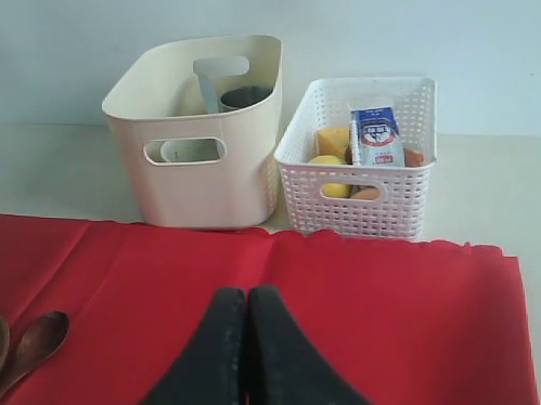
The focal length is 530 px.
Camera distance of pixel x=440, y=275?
476 mm
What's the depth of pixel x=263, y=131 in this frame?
512 mm
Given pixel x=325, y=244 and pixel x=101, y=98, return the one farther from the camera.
pixel x=101, y=98
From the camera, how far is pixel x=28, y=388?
419 mm
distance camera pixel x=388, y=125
576 mm
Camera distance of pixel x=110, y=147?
782 mm
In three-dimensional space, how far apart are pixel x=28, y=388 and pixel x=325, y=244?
286 mm
